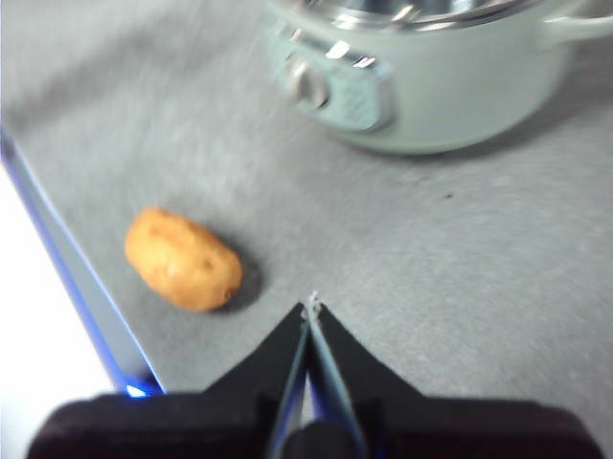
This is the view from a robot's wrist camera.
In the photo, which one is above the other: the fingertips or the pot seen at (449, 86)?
the pot seen at (449, 86)

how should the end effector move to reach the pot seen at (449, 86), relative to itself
8.7 centimeters right, 5.7 centimeters up, 17.5 centimeters forward

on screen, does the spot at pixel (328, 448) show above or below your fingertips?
below

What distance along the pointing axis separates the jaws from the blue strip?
21.2 centimeters

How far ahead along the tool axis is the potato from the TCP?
15.5 centimeters

